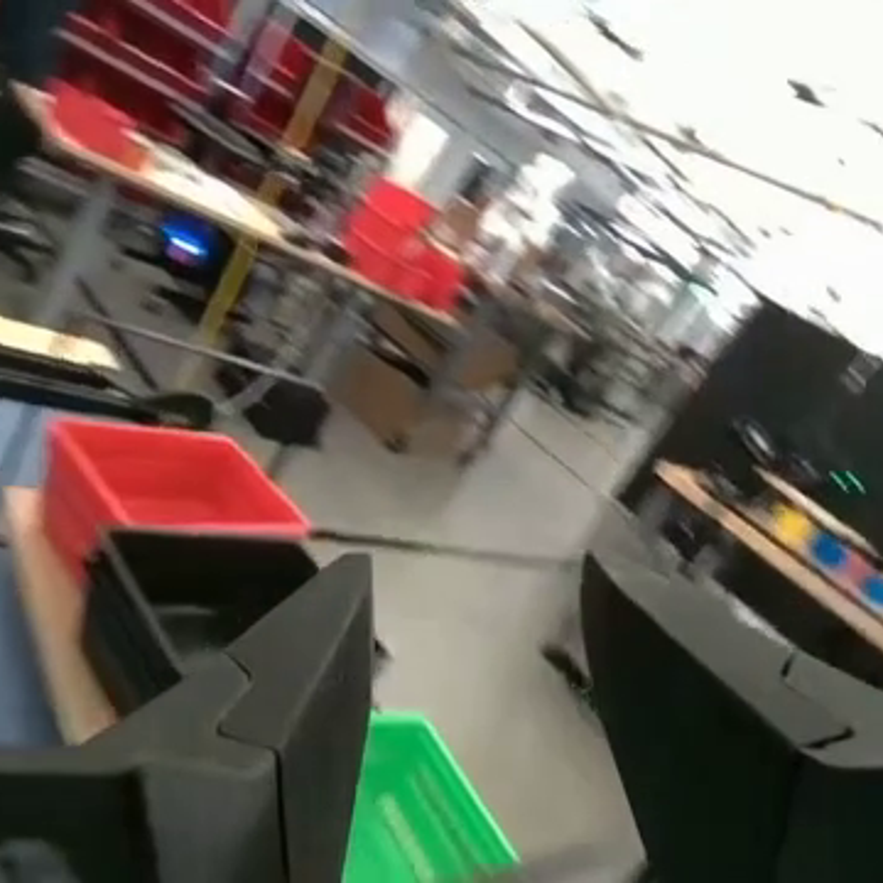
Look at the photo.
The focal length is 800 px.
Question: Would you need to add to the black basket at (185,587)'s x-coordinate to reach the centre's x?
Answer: yes

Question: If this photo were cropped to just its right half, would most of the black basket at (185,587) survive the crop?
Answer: no

